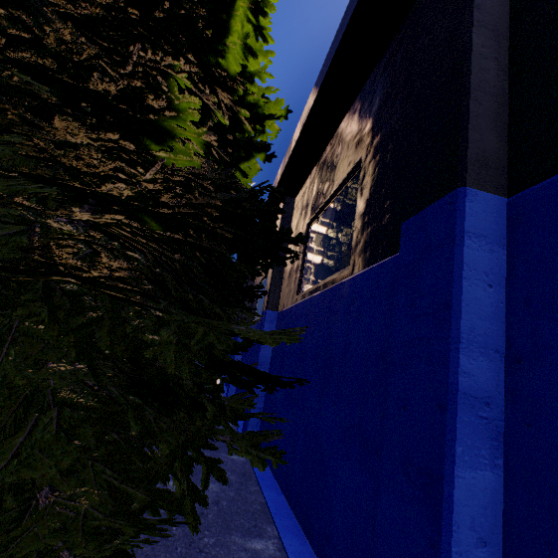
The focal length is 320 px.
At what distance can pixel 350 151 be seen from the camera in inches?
317

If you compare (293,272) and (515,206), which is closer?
(515,206)

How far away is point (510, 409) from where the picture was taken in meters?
2.62

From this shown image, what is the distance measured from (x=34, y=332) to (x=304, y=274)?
792 cm

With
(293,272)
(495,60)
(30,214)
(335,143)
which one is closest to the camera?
(30,214)

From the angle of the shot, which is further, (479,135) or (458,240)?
(479,135)

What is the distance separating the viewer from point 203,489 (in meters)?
3.58

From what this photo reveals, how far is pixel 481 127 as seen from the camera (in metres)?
3.28

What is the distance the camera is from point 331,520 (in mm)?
5028

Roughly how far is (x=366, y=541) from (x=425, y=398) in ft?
8.62

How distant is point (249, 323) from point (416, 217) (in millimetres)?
6800

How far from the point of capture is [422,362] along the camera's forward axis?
9.98 ft

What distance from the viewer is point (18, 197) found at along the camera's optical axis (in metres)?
2.38

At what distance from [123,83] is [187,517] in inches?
161

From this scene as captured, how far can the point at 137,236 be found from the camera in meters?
3.36

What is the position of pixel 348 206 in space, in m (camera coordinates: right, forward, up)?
(1.66, 7.73, 1.71)

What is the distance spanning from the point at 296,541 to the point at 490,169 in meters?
6.60

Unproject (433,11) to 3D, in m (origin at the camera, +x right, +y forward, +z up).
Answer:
(2.01, 4.38, 3.48)

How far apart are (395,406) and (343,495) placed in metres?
2.59

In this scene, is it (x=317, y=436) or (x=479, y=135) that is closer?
(x=479, y=135)

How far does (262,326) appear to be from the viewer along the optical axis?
12621mm

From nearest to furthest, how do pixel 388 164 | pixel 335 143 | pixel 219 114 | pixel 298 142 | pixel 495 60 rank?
pixel 495 60 < pixel 219 114 < pixel 388 164 < pixel 335 143 < pixel 298 142

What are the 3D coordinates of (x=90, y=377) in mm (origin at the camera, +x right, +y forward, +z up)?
(-1950, 3195, -1021)
